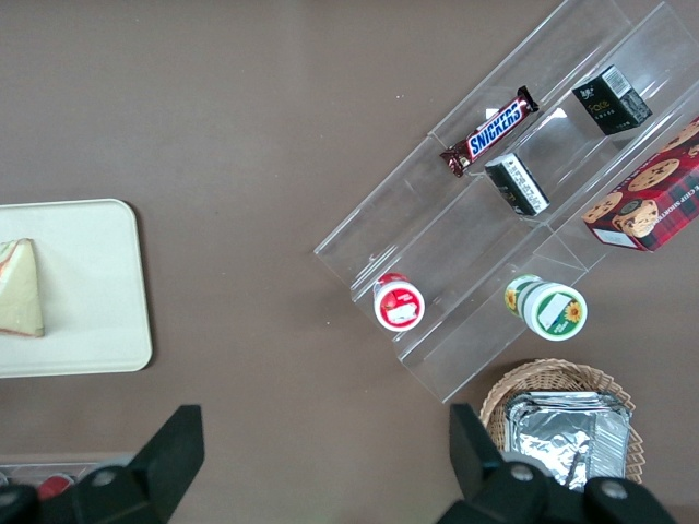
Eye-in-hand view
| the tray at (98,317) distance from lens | 25.1 inches. |
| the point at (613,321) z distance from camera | 25.1 inches. |
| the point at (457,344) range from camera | 23.4 inches. |
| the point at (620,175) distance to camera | 18.1 inches. |
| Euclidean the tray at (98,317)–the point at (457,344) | 20.4 inches. |
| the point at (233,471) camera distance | 26.4 inches. |
